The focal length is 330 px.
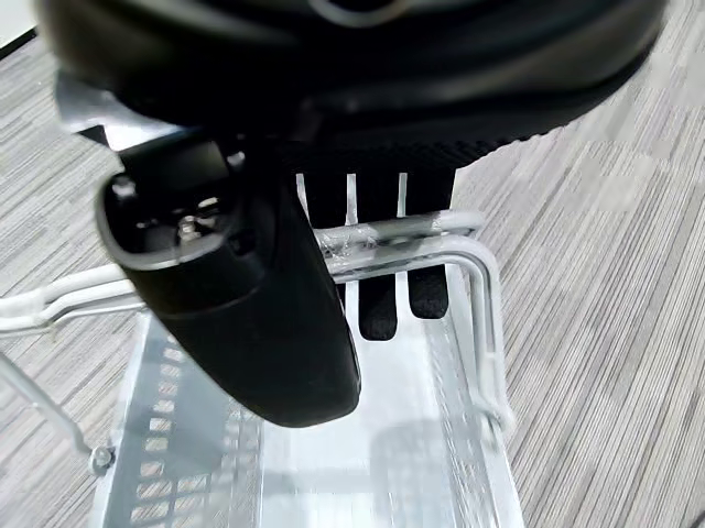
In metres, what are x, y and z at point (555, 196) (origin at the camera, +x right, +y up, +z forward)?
(0.495, 0.192, 0.806)

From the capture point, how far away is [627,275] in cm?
67.1

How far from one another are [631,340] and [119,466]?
2.527 ft

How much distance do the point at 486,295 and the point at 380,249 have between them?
0.05 metres

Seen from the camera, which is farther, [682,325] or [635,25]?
[682,325]

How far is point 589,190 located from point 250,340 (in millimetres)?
964

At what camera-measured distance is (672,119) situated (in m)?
0.87

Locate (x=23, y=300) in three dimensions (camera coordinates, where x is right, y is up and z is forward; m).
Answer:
(-0.154, -0.012, 0.155)

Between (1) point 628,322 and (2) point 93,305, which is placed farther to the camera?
(1) point 628,322

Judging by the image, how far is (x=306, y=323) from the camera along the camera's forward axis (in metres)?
0.07

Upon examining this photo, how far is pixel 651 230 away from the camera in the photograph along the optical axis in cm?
71.4

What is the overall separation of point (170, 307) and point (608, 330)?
76.8 cm

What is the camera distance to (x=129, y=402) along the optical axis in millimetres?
246

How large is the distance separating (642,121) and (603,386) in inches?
29.91

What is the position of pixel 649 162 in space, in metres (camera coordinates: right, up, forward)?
(0.731, 0.278, 0.809)

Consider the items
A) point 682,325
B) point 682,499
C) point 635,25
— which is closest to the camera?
point 635,25

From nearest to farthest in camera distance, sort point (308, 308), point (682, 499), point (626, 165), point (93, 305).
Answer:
point (308, 308) → point (93, 305) → point (682, 499) → point (626, 165)

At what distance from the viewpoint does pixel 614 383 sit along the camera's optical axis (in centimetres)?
57.4

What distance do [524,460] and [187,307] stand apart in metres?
0.65

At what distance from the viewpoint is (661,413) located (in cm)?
53.8

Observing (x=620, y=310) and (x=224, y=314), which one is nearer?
(x=224, y=314)

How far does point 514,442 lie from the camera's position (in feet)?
1.82

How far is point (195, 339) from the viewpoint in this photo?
0.219 feet
